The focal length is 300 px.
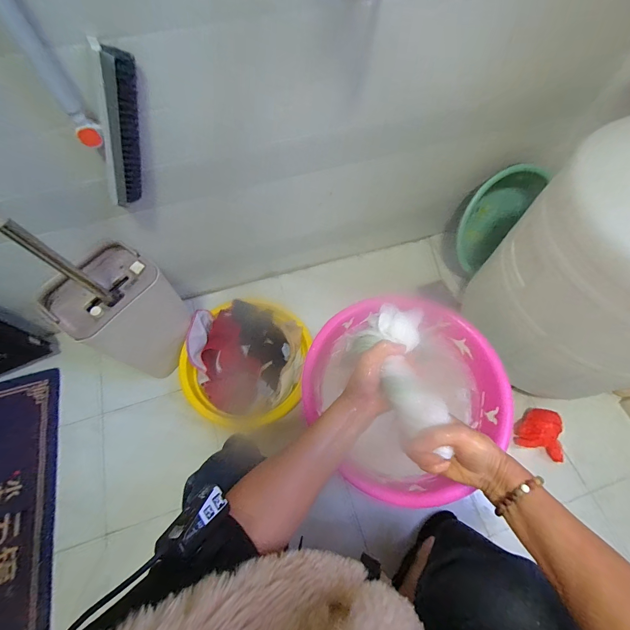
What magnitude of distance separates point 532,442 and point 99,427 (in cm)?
114.4

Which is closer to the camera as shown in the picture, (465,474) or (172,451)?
(465,474)

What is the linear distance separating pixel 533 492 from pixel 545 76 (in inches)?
40.49

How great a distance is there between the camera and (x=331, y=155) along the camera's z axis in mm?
869

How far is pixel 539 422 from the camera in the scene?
795 mm

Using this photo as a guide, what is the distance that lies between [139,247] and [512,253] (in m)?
0.868

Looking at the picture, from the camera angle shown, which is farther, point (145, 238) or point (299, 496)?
point (145, 238)

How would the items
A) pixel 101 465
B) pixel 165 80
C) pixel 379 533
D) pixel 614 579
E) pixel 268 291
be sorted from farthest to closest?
pixel 268 291 → pixel 101 465 → pixel 379 533 → pixel 165 80 → pixel 614 579

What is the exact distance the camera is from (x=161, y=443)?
2.764ft

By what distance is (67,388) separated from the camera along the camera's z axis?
0.846m

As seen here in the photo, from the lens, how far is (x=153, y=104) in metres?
0.528

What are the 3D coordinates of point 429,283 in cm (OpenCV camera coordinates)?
(40.0, -11.1, 106.6)

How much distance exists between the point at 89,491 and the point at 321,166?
3.486ft

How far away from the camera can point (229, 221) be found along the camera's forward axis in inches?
34.51

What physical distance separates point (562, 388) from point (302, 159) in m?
0.899

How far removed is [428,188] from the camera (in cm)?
105.2

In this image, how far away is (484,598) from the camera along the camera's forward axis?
1.109ft

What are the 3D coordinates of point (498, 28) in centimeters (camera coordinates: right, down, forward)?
(44.2, -69.1, 73.5)

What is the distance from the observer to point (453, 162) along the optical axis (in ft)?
3.276

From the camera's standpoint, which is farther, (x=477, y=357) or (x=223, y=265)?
(x=223, y=265)

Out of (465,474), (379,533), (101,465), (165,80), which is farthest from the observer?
(101,465)

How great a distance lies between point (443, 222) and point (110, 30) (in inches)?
41.02

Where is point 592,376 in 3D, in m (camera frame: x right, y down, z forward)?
(0.617, 0.136, 0.677)
